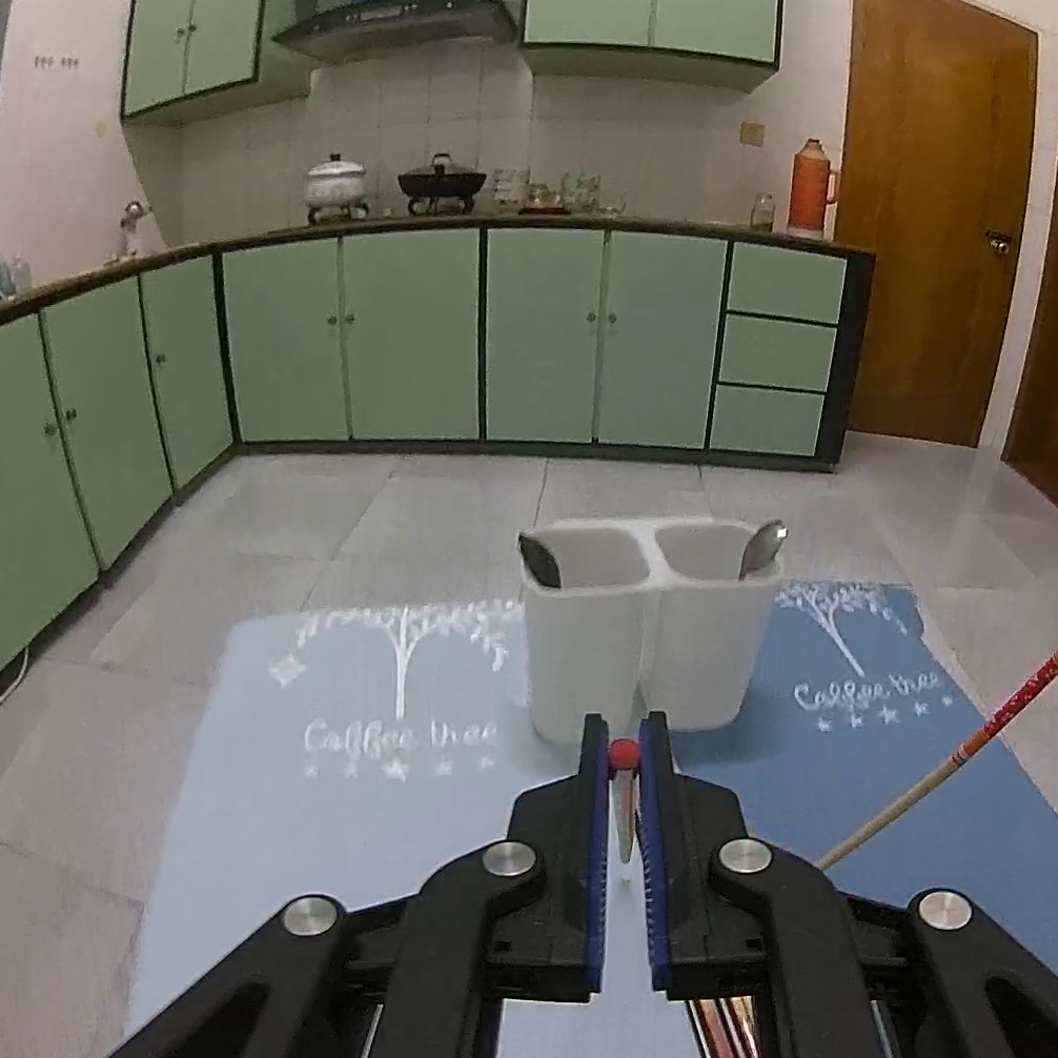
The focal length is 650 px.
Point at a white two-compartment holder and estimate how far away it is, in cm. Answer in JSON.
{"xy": [653, 611], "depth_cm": 35.9}
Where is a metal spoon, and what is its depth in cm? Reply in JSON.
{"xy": [765, 545], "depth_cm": 39.1}
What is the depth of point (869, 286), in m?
1.802
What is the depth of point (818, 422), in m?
2.050
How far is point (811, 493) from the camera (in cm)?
201.2
